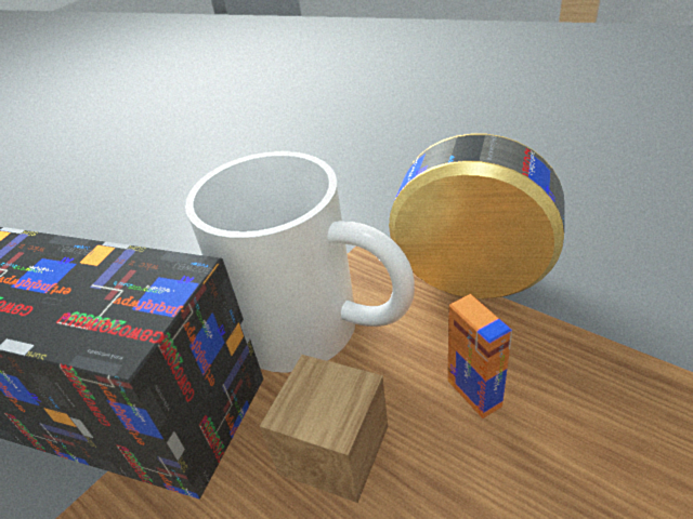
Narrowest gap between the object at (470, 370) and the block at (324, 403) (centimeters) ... 3.6 cm
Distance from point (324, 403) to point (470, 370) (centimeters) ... 6.5 cm
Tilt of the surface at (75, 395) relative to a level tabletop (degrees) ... 90°
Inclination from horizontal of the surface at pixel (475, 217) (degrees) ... 90°
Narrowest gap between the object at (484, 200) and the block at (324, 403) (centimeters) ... 8.2 cm
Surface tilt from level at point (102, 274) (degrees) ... 0°
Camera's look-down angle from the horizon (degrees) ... 40°
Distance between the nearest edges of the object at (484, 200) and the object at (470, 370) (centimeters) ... 4.6 cm
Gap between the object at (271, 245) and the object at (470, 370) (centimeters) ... 2.0 cm
